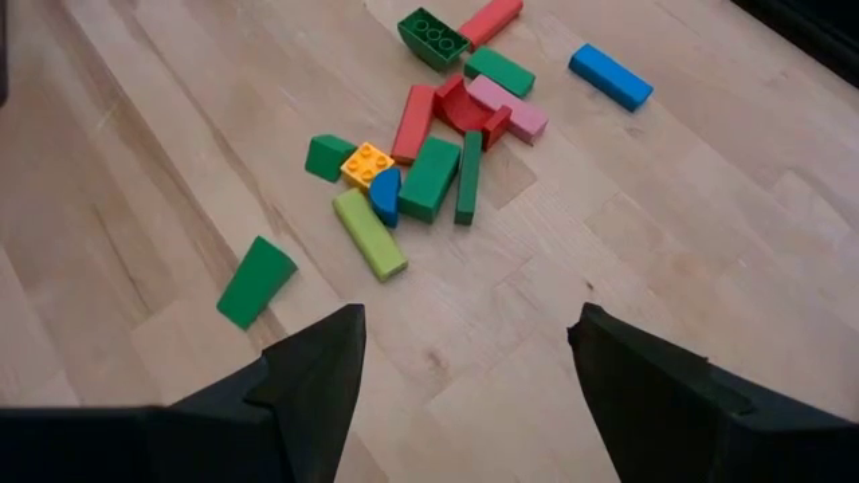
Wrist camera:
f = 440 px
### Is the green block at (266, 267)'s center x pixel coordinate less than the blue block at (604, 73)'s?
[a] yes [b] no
a

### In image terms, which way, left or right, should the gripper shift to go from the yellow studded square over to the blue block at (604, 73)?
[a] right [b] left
a

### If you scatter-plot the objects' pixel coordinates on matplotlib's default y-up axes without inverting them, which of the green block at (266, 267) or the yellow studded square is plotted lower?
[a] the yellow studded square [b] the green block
a

